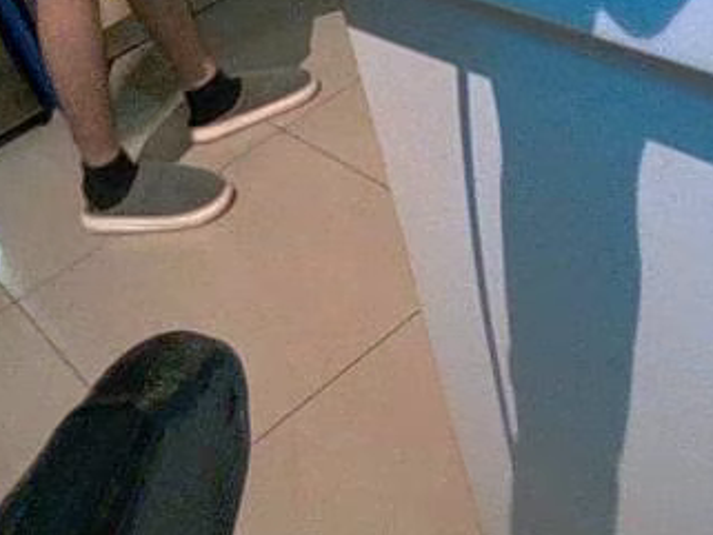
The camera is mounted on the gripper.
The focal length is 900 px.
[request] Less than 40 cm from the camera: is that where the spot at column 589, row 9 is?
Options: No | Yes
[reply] Yes
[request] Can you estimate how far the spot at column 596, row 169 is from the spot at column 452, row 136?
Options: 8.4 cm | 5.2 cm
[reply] 8.4 cm
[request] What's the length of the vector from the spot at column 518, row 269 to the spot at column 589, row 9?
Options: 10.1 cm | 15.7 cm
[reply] 15.7 cm
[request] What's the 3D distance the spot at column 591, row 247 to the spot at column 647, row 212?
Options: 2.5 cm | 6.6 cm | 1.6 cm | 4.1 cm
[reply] 4.1 cm
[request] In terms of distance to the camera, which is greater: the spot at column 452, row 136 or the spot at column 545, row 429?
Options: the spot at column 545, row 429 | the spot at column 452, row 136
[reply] the spot at column 545, row 429
